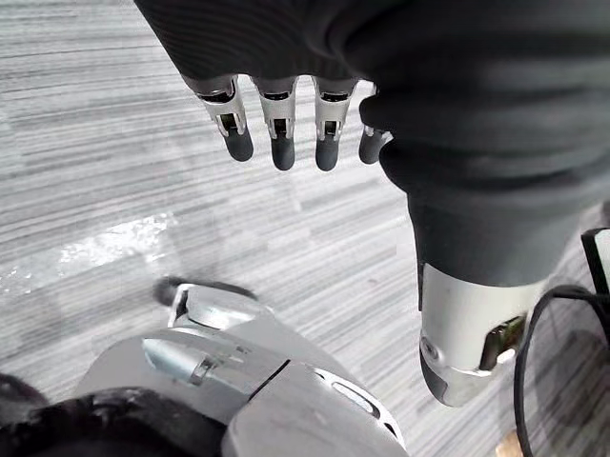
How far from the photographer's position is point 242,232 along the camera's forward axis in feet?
1.89

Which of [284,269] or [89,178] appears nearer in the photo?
[89,178]

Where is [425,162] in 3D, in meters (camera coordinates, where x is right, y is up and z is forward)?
(0.025, 0.017, 0.065)

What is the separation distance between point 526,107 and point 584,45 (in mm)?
10

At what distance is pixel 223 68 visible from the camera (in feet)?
0.29

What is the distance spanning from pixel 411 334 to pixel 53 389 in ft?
2.41

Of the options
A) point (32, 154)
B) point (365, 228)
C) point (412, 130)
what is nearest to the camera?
point (412, 130)

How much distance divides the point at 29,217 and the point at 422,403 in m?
0.93

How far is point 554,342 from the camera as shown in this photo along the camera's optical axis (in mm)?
1049

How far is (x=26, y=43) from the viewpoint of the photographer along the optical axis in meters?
0.45

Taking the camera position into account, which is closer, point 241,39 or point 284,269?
point 241,39

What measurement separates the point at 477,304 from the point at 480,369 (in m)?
0.03

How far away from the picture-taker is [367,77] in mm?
66

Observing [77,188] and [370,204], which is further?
[370,204]

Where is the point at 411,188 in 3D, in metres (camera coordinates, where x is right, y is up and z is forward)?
(0.024, 0.012, 0.072)

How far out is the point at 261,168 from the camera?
0.60 meters

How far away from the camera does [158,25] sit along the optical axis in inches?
2.95

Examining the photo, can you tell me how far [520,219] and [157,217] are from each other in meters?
0.56

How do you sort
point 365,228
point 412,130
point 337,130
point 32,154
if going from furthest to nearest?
point 365,228, point 32,154, point 337,130, point 412,130

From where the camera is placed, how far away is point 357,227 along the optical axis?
0.69m

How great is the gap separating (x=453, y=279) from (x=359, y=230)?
0.62 metres

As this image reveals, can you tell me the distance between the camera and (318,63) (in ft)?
0.27

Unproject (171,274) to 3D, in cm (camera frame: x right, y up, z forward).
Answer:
(-25.6, -6.7, 52.1)
